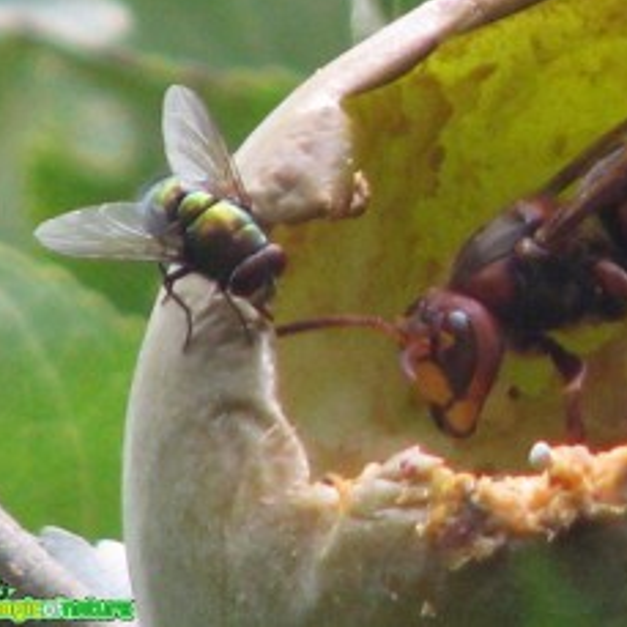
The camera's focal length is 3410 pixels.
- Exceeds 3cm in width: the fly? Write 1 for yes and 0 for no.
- 0
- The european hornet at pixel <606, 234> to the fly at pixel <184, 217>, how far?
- 2.2cm
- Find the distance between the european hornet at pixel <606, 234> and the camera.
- 17.4cm
